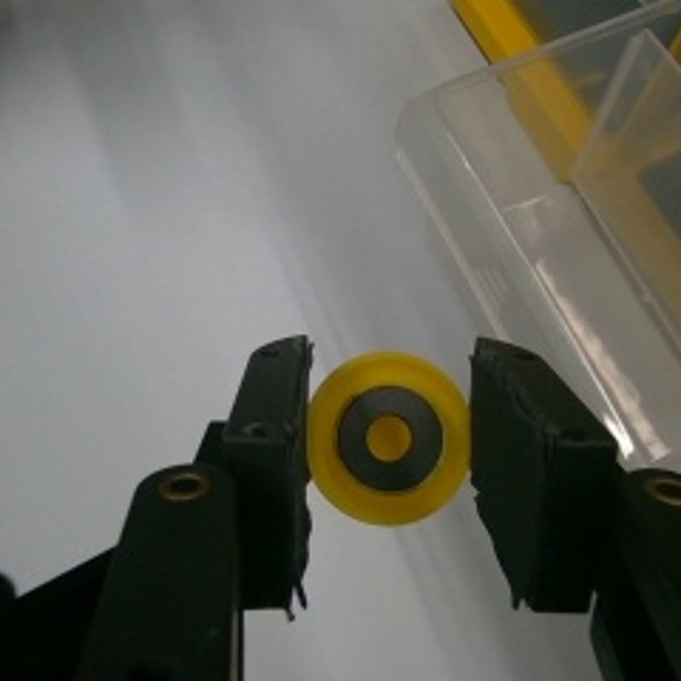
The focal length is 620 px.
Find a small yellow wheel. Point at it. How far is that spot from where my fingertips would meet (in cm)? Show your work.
Where the fingertips would meet: pixel (377, 376), depth ≈ 11.2 cm
Small yellow wheel: pixel (390, 424), depth ≈ 8.7 cm
Ahead = object depth − fingertip depth = 8.7 − 11.2 = -2.5 cm
Right of the fingertips ≈ 0.0 cm
Down from the fingertips ≈ 0.5 cm
Distance = √(ahead² + right² + down²) = √((-2.5)² + 0.0² + 0.5²) = 2.5 cm
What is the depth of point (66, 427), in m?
0.250
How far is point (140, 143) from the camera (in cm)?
29.8
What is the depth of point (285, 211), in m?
0.279
